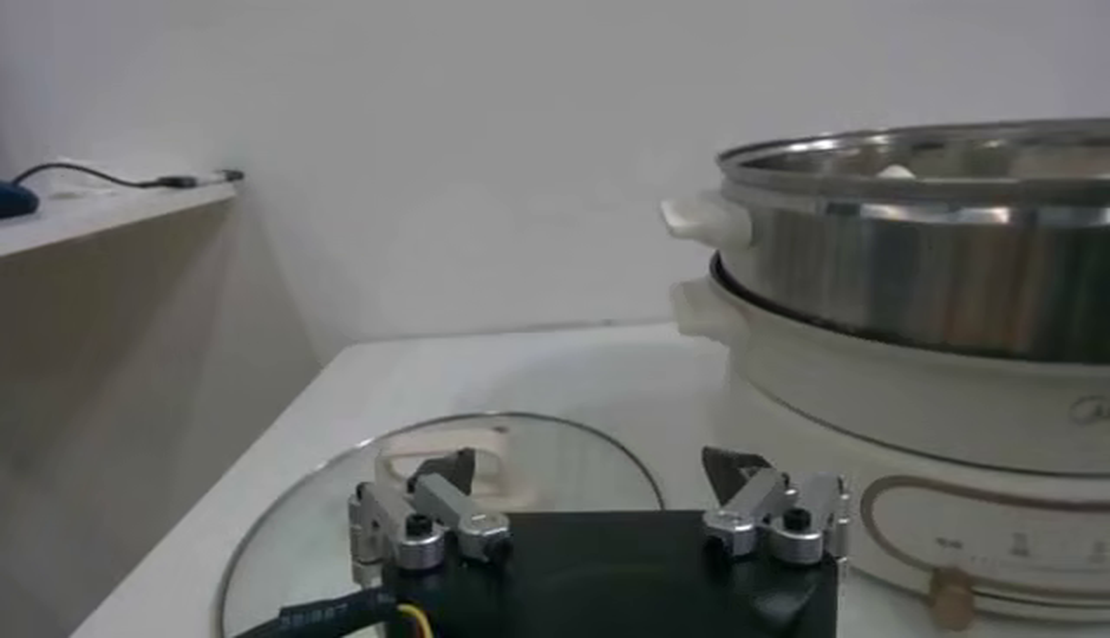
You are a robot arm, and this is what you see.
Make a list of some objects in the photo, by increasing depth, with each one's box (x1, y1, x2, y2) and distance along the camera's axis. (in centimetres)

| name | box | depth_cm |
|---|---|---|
| stainless steel steamer pot | [664, 120, 1110, 364] | 22.0 |
| white electric cooker | [671, 276, 1110, 628] | 25.7 |
| glass pot lid | [215, 413, 664, 636] | 37.5 |
| dark blue object | [0, 182, 40, 220] | 45.4 |

